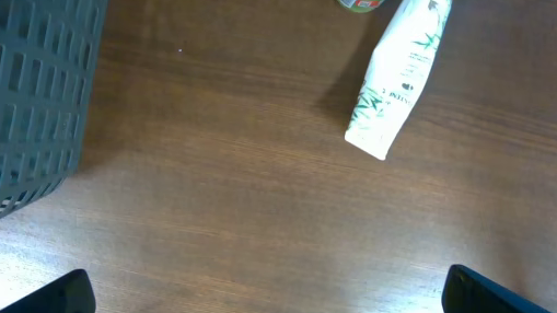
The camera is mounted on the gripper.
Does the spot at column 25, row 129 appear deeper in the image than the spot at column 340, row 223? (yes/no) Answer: no
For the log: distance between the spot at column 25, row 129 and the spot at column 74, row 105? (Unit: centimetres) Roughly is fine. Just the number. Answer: 9
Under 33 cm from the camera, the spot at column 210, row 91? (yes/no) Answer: no
